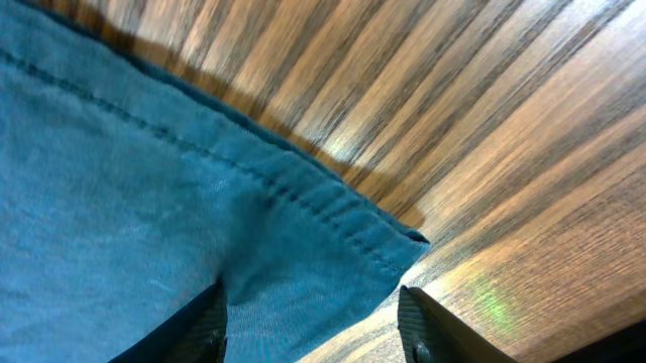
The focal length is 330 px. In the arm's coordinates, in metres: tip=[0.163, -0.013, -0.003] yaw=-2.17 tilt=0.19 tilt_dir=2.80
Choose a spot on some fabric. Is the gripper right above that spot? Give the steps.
Fabric: pixel (163, 201)
Where the gripper would land: (318, 284)
Gap right in the image ~ -0.039 m
Gap up in the image ~ 0.032 m
Image right, in the arm's axes = (cos(yaw), sin(yaw)) = (cos(-2.17), sin(-2.17)) = (-0.564, -0.826)
Image up, in the arm's axes = (-sin(yaw), cos(yaw)) = (0.826, -0.564)
Move = gap right * image right + gap up * image up = -0.039 * (-0.564, -0.826) + 0.032 * (0.826, -0.564) = (0.048, 0.014) m
Target = tip + move = (0.163, -0.013) + (0.048, 0.014) = (0.211, 0.001) m
Distance to move = sqrt(0.048**2 + 0.014**2) = 0.050 m
Lined up (within 0.02 m)? 0.050 >= 0.02, so no
